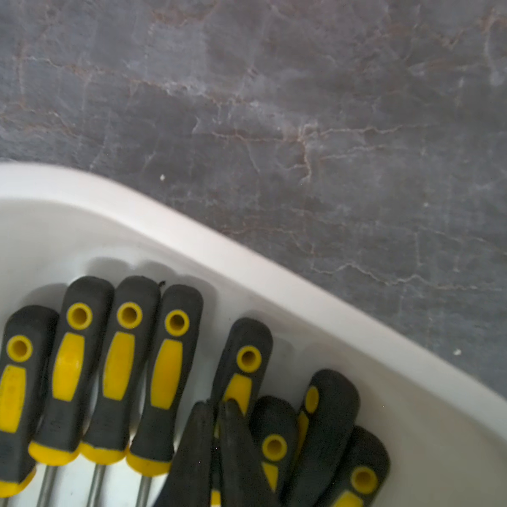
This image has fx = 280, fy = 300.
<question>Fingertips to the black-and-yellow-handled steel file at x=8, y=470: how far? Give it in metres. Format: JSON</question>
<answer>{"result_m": 0.074}</answer>
